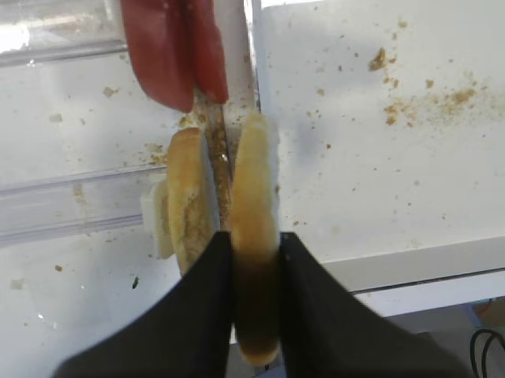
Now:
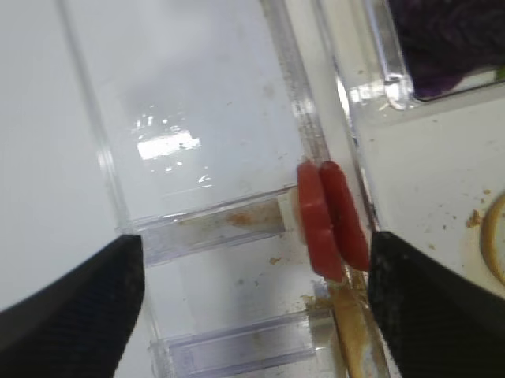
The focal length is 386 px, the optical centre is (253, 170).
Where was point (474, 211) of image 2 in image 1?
[381, 50]
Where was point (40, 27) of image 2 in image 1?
out of view
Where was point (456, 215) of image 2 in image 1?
[358, 52]
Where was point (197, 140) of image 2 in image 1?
out of view
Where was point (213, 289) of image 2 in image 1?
[16, 124]
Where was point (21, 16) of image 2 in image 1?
out of view
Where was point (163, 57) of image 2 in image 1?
out of view
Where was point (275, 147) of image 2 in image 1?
out of view
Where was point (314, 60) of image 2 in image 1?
out of view
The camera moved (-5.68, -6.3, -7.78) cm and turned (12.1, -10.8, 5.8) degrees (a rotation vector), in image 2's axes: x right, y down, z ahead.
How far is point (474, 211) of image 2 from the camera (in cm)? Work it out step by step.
In image 1: (381, 50)
Lens distortion: small
With the camera's turn undone = (381, 50) rotated by (-12.1, 10.8, -5.8) degrees = (450, 113)
Shift in y = 113 - 211 = -98 px
Pixels from centre = 113 - 170 = -57 px
Depth = (focal length · move down - pixels from centre · move ahead) / shift = (386 · (-6.3) - (-57) · (-7.78)) / (-98) = (-2431.8 - 443.46) / (-98) = -2875.26 / (-98) = 29.3 cm
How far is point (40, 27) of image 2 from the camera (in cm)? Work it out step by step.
In image 1: out of view, so can't triangulate
Depth by eye ≈ 32.6 cm
